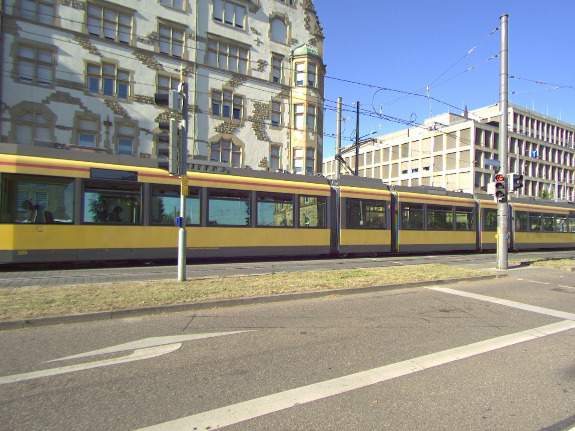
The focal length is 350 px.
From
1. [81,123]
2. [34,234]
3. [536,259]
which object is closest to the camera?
[34,234]

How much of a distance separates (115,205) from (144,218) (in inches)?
109

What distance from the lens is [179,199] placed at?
7.53 m

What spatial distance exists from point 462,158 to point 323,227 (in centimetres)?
5719

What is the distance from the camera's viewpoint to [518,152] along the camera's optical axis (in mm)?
69102

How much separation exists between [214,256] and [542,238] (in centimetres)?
2209

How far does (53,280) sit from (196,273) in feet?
10.0

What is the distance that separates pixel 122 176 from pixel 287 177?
5.81 m

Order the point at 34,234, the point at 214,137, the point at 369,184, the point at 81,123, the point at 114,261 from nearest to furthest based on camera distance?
the point at 34,234, the point at 114,261, the point at 369,184, the point at 81,123, the point at 214,137

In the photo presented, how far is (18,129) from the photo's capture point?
21.4m

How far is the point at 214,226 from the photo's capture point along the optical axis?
12080 mm

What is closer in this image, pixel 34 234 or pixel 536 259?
pixel 34 234

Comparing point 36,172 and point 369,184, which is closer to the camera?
point 36,172

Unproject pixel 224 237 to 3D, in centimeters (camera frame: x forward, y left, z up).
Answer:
(1220, 217, -71)

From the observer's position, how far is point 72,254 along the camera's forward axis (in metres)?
10.1

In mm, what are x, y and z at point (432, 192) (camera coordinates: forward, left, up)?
(17736, -7341, 1127)

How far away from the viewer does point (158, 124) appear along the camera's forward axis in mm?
7350

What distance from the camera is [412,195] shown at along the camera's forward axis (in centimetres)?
1700

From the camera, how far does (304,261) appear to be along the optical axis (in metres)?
12.7

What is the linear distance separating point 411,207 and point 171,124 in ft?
41.9

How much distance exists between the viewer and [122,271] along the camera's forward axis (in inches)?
381

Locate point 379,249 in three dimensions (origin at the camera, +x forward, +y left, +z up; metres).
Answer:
(16.20, -4.26, -1.50)

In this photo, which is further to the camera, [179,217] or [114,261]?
[114,261]
